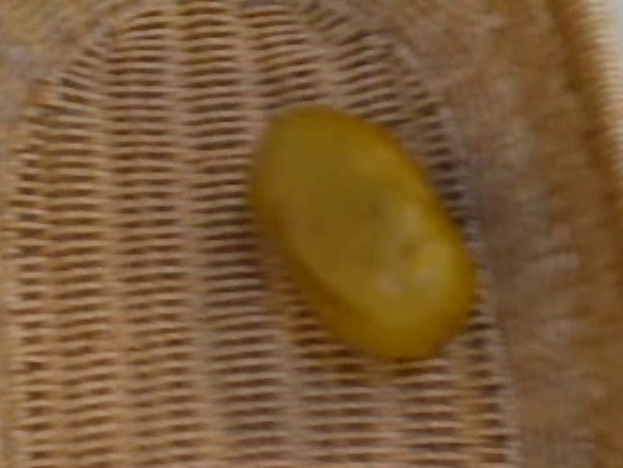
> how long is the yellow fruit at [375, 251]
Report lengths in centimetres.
9.1
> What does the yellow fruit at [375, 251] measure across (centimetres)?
5.0
